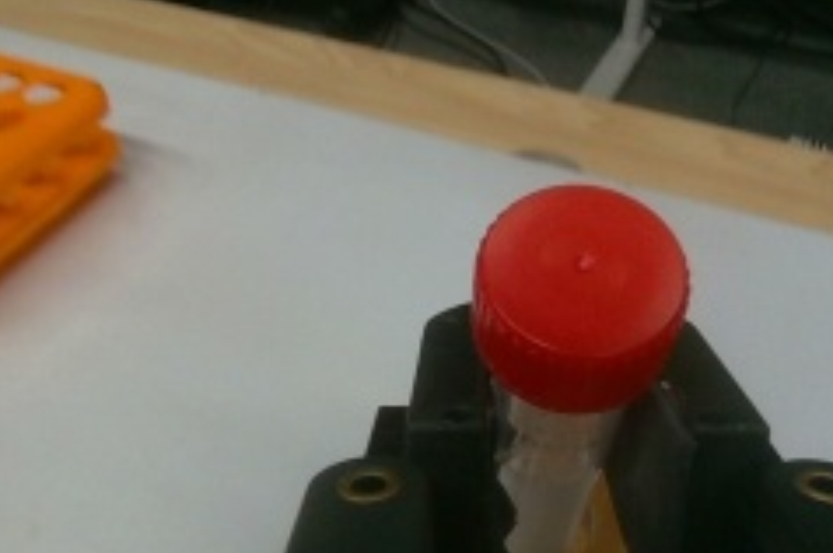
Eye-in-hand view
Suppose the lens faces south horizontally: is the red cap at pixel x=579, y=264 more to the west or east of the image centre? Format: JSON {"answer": "west"}
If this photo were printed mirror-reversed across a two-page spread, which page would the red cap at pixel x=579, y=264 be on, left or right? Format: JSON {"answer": "left"}
